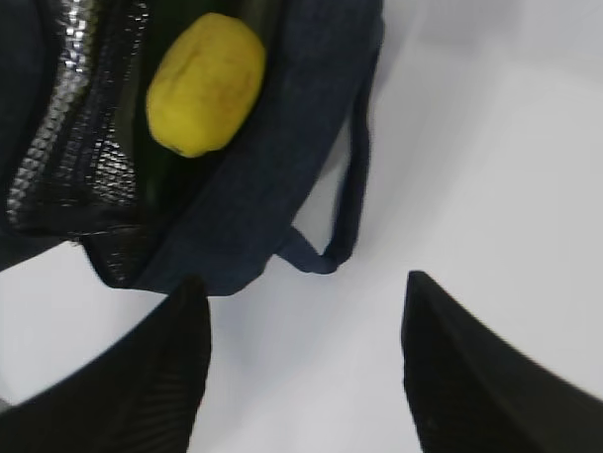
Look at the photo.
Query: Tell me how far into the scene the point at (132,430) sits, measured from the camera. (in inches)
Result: Approximately 2.8 in.
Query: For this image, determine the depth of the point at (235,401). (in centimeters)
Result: The point at (235,401) sits about 34.8 cm away.
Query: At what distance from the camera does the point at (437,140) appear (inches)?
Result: Estimated at 11.1 in.
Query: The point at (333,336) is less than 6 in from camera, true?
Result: no
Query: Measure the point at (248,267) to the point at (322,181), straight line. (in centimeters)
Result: Roughly 9.2 cm in a straight line.
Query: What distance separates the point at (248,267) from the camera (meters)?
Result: It's 0.253 m away.
